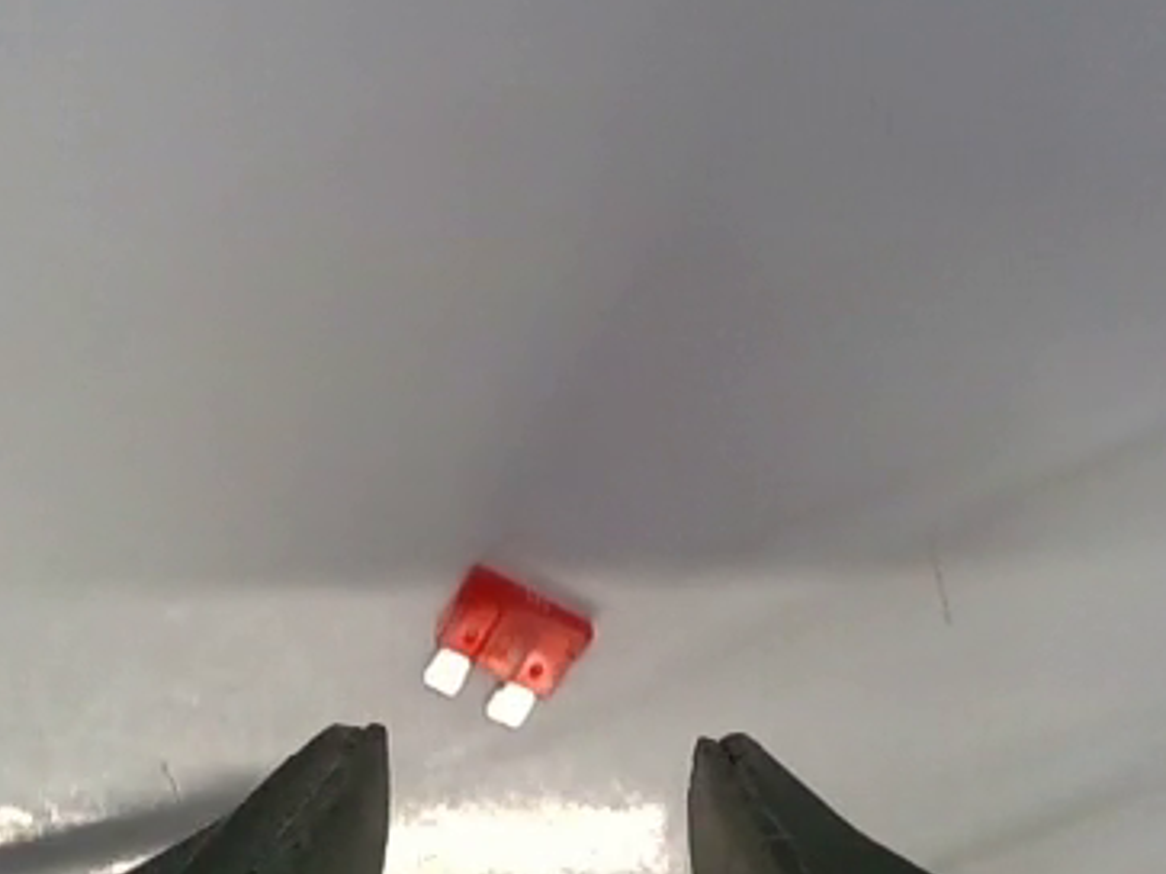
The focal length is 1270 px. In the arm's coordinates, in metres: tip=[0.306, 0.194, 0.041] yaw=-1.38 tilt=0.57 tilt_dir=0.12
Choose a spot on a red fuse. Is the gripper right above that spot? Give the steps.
Red fuse: pixel (499, 628)
Going straight down, the gripper lands at: (512, 672)
Gap right in the image: about -0.002 m
Gap up in the image: about 0.006 m
Image right, in the arm's axes = (cos(yaw), sin(yaw)) = (cos(-1.38), sin(-1.38)) = (0.190, -0.982)
Image up, in the arm's axes = (-sin(yaw), cos(yaw)) = (0.982, 0.190)
Move = gap right * image right + gap up * image up = -0.002 * (0.190, -0.982) + 0.006 * (0.982, 0.190) = (0.006, 0.003) m
Target = tip + move = (0.306, 0.194) + (0.006, 0.003) = (0.312, 0.197) m
Distance to move = sqrt(0.006^2 + 0.003^2) = 0.007 m
Lined up (within 0.02 m)? 0.007 < 0.02, so yes
